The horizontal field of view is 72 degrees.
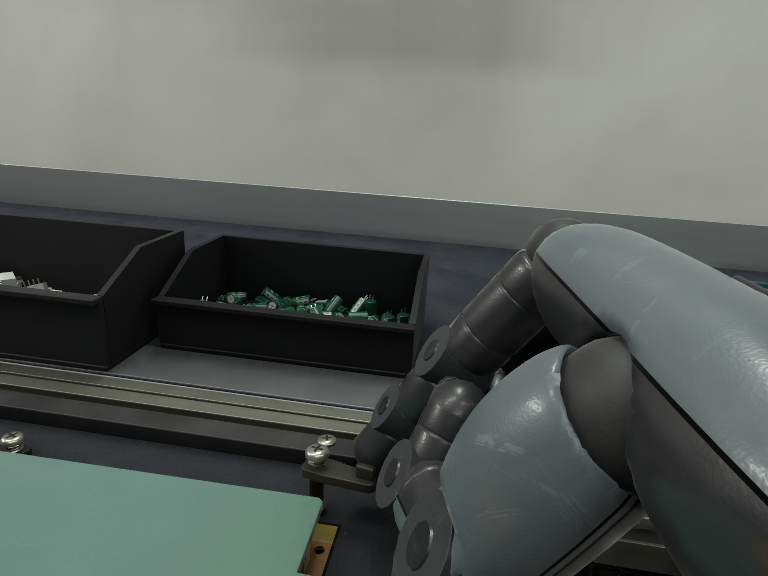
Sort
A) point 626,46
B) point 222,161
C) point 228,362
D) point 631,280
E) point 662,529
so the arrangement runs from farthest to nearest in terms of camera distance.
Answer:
point 222,161
point 626,46
point 228,362
point 631,280
point 662,529

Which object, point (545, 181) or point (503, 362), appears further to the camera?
point (545, 181)

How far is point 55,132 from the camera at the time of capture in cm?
67.2

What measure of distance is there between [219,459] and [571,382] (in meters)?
0.159

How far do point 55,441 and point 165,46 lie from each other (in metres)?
0.547

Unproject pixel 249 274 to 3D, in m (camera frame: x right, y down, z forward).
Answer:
(-0.084, -0.008, 0.334)

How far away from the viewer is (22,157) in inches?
27.17

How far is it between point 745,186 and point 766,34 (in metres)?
0.148

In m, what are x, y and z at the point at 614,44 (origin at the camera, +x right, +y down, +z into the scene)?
(0.236, -0.249, 0.546)

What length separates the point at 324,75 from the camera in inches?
23.62

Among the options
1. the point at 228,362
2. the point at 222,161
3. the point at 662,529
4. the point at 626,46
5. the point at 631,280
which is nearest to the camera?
the point at 662,529

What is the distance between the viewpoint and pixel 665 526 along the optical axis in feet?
0.215

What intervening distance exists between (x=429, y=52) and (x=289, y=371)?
17.45 inches

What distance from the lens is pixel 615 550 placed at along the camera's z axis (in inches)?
7.56

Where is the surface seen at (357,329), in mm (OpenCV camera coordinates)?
(-13, 20, 253)

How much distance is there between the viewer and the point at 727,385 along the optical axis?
0.063 metres

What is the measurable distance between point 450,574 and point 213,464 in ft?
0.431

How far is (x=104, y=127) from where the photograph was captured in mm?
660

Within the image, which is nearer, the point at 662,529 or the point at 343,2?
the point at 662,529

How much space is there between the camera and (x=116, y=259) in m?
0.311

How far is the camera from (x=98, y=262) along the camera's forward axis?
12.35 inches

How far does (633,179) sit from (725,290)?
0.562 meters
